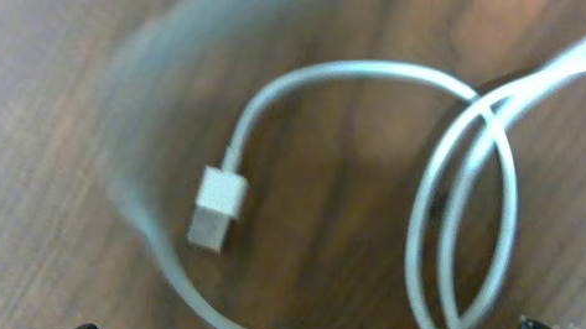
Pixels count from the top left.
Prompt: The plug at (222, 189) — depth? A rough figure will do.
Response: About 5in.

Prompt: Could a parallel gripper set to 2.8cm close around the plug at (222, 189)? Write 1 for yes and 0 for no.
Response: 1

